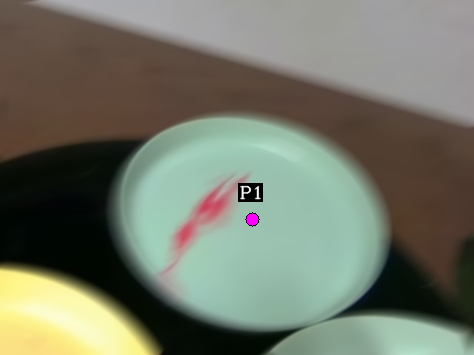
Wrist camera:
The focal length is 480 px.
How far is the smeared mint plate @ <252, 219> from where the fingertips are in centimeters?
25.4 cm
